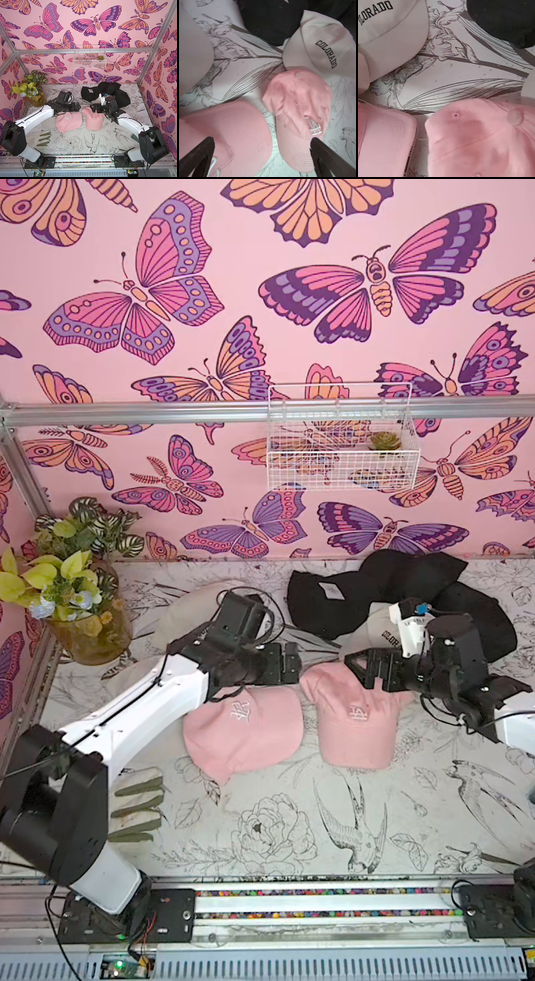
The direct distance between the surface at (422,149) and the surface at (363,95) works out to 15.9 centimetres.
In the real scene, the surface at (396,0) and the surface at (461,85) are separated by 17.7 centimetres, point to point.
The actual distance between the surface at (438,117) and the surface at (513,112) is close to 7.9 centimetres.
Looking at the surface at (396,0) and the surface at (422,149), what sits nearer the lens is the surface at (422,149).
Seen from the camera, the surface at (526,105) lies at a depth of 23.5 centimetres.
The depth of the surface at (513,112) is 21.3 centimetres.
